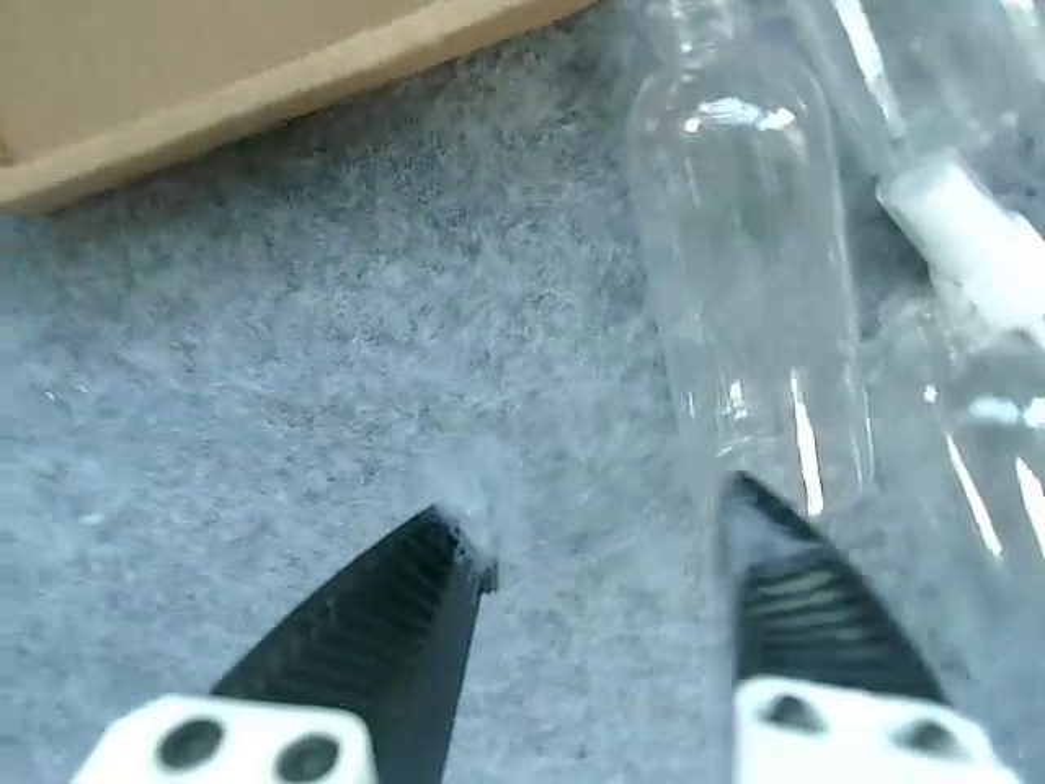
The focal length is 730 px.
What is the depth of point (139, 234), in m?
0.179
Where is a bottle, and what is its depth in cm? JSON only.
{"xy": [735, 172], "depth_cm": 17.1}
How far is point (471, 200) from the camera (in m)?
0.175
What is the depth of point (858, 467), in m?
0.192
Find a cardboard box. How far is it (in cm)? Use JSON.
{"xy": [118, 89], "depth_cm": 16.8}
